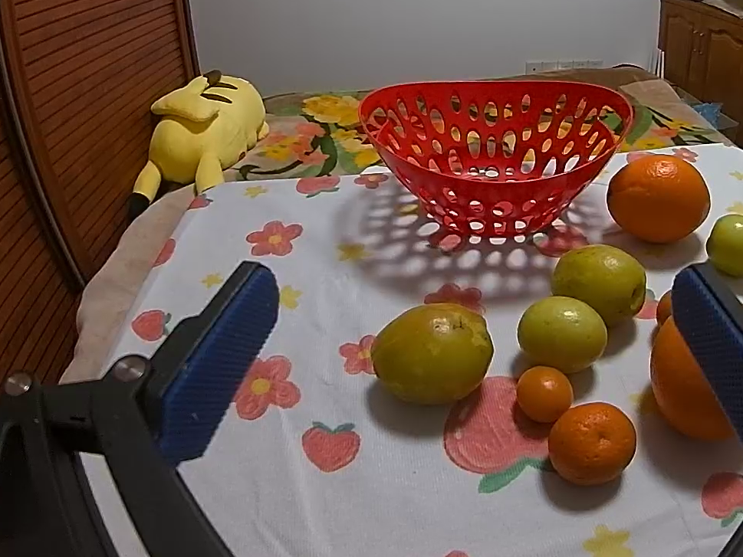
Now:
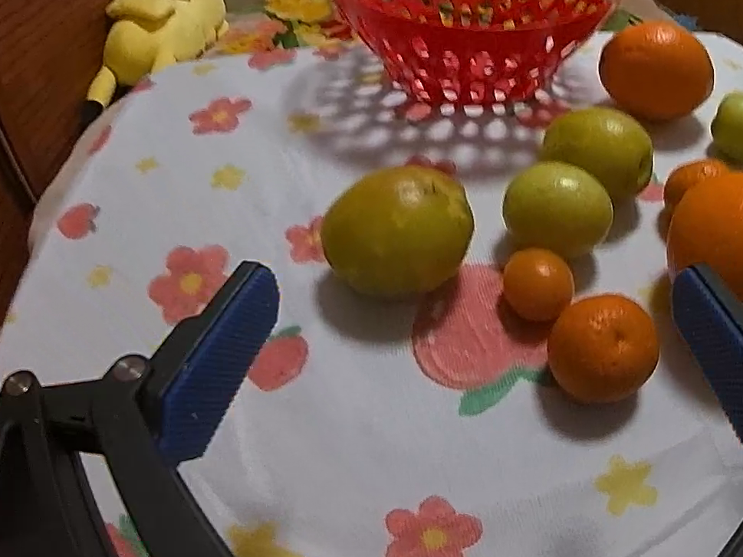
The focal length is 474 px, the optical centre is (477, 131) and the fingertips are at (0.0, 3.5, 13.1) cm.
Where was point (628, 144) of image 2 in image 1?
[622, 277]
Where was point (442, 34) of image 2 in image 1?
[468, 185]
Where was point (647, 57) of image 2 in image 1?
[647, 192]
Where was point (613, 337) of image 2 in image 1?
[596, 437]
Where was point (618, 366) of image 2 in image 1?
[600, 458]
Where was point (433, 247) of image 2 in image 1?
[460, 369]
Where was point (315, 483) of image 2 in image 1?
[364, 540]
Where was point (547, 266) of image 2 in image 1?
[551, 381]
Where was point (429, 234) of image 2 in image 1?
[457, 359]
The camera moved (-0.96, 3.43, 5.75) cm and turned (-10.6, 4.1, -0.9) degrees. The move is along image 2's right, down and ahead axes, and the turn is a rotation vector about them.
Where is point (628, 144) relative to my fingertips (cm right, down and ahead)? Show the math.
Match in image 1: (622, 277)
Lens distortion: too large to triangulate
Depth by eye ≈ 24.7 cm
Right of the camera ≈ 8.2 cm
Down from the camera ≈ 0.7 cm
Offset = (right, down, depth) - fingertips = (8.2, 0.7, 24.7) - (0.0, 3.5, 13.1) = (8.2, -2.8, 11.6) cm
Would the fingertips close on that exact spot? no
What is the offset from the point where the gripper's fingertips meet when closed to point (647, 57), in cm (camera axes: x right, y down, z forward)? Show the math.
Match in image 1: (647, 192)
Lens distortion: too large to triangulate
Depth by eye ≈ 32.0 cm
Right of the camera ≈ 12.1 cm
Down from the camera ≈ -5.3 cm
Offset = (right, down, depth) - fingertips = (12.1, -5.3, 32.0) - (0.0, 3.5, 13.1) = (12.1, -8.8, 18.9) cm
Would the fingertips close on that exact spot? no
